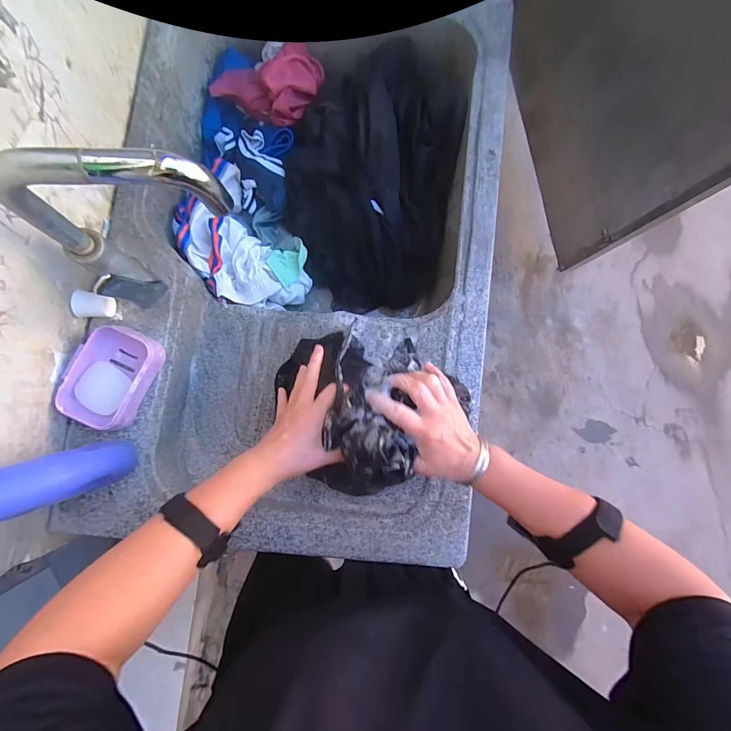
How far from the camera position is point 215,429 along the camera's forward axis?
55.4 cm

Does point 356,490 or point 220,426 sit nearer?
point 356,490

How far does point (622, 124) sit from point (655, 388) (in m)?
0.944

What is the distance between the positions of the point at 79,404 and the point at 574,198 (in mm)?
1415

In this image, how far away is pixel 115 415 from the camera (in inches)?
17.47

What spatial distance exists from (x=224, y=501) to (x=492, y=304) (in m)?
1.257

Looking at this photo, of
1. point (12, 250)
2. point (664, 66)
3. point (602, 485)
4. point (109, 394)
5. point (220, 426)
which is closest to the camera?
point (12, 250)

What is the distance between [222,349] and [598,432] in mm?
1364

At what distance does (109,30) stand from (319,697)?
0.726m

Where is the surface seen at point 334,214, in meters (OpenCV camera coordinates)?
(-0.050, -0.245, 0.581)

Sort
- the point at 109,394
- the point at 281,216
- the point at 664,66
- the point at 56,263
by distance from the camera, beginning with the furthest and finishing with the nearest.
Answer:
the point at 664,66 > the point at 281,216 > the point at 109,394 > the point at 56,263

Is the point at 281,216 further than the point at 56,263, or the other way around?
the point at 281,216

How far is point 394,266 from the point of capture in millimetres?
630

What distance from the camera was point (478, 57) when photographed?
56.7 cm

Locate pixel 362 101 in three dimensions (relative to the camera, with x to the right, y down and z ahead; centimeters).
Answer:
(-0.5, -41.2, 55.8)

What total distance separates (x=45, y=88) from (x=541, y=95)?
55.42 inches

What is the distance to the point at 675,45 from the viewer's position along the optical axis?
0.786 metres

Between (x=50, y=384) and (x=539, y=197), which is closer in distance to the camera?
(x=50, y=384)

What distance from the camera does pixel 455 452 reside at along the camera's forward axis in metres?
0.384

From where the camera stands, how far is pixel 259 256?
603 millimetres

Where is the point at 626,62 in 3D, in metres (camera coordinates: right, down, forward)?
(0.660, -0.767, 0.905)

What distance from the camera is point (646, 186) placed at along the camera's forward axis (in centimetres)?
93.6

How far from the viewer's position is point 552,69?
1.144 meters
